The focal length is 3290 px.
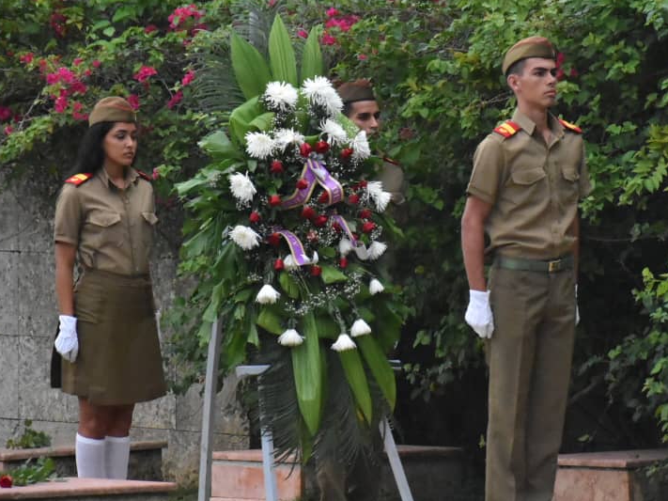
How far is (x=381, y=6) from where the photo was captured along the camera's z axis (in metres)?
16.0

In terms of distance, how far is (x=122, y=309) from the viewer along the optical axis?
14734mm

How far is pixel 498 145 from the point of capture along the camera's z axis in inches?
519

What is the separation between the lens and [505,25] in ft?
47.8

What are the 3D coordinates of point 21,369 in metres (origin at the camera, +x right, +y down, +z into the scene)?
(-2.01, 0.77, 21.20)

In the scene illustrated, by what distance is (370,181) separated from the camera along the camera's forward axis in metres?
14.2

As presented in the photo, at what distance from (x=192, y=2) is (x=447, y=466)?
3.00 meters

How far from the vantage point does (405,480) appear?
14.3 metres

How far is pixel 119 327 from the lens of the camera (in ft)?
48.3

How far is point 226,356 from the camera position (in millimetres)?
14134

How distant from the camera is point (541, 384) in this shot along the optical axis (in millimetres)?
13389

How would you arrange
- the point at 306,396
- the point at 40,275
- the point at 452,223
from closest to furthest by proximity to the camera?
the point at 306,396, the point at 452,223, the point at 40,275

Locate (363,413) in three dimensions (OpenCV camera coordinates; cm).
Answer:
(12, 69, 1389)

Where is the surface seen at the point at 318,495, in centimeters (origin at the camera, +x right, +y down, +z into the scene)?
(-8, 126, 1685)

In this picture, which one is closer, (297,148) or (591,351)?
(297,148)

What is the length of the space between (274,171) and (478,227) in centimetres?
95

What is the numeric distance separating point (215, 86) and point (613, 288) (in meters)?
3.38

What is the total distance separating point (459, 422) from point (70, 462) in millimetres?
2406

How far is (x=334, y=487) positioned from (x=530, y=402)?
1.31 meters

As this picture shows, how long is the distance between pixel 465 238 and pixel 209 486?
2051mm

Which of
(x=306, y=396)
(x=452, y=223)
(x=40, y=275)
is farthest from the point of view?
(x=40, y=275)

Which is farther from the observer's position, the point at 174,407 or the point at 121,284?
the point at 174,407
